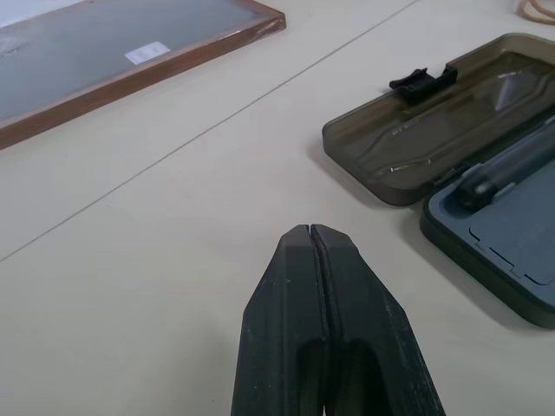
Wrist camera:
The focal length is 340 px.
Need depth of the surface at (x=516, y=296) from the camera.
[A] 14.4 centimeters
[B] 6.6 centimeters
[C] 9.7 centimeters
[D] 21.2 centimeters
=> A
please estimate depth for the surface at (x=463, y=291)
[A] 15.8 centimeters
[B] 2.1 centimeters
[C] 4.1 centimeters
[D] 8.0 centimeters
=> A
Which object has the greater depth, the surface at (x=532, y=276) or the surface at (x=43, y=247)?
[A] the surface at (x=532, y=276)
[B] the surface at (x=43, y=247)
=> B
